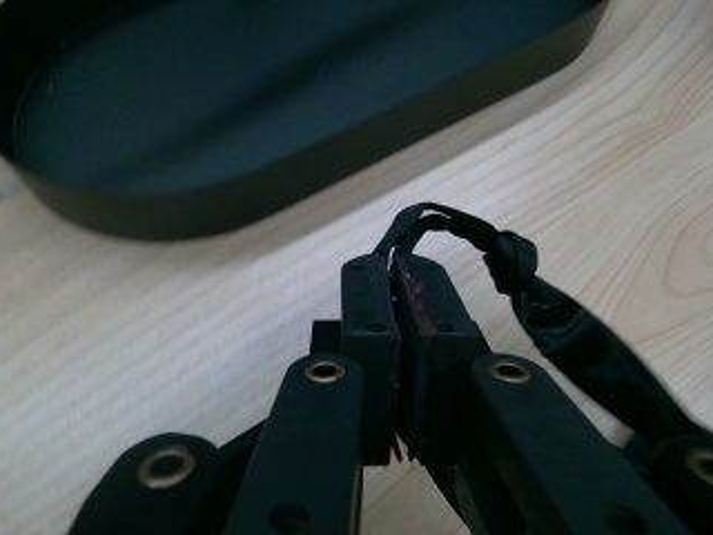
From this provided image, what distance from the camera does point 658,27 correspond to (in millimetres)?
244

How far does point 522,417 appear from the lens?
0.205 ft

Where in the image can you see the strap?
(448, 224)

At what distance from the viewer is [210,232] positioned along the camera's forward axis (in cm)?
17.5

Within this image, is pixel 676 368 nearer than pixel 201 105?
Yes

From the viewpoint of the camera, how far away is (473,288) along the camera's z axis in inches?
6.74

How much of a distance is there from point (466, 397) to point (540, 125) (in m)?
0.169

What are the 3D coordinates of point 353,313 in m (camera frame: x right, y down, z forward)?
(-0.001, 0.008, 0.086)

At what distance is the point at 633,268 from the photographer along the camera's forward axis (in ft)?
0.580

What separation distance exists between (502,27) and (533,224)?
0.113 metres

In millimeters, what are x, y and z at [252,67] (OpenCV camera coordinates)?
(-48, -91, 219)

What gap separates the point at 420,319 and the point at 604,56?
8.37 inches

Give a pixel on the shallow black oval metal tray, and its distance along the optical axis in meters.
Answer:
(295, 181), 0.173 meters

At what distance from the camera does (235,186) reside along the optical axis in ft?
0.518

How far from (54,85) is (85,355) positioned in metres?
0.133

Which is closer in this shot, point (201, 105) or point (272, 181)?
point (272, 181)

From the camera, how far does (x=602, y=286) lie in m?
0.173

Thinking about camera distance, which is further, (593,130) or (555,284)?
(593,130)

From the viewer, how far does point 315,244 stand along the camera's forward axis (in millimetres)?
179
